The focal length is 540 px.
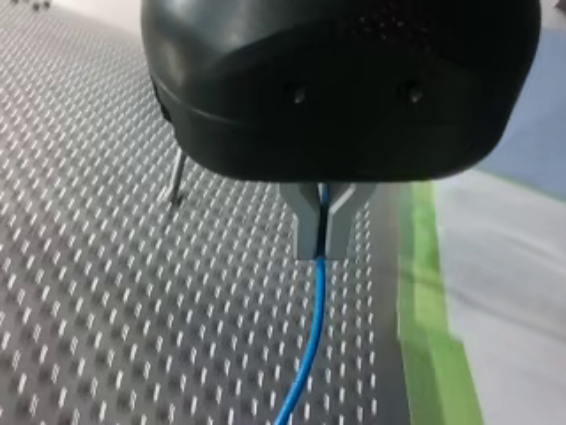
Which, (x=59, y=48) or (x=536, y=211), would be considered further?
(x=536, y=211)

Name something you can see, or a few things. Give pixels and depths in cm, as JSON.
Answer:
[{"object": "green tape", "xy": [423, 310], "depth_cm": 41.3}, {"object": "perforated table", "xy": [29, 266], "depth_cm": 31.8}]

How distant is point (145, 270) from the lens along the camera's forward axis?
348 mm

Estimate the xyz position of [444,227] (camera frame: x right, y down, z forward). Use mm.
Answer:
(169, 16, 564)

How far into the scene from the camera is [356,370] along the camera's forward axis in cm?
33.0

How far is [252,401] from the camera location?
285 mm

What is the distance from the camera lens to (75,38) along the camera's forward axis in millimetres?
689

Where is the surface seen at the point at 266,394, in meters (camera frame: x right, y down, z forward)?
(-0.009, 0.099, 0.292)

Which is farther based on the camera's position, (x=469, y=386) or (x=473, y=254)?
(x=473, y=254)

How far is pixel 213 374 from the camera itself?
292 millimetres

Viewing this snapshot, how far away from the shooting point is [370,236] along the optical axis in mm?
487

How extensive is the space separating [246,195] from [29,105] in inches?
8.46

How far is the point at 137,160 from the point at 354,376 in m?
0.27

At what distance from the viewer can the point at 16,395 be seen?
0.24 metres

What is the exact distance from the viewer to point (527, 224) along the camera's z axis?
67.5 centimetres

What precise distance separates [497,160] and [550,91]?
22.2 centimetres

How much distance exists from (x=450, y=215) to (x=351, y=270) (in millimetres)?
218

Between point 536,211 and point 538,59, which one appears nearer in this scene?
point 536,211
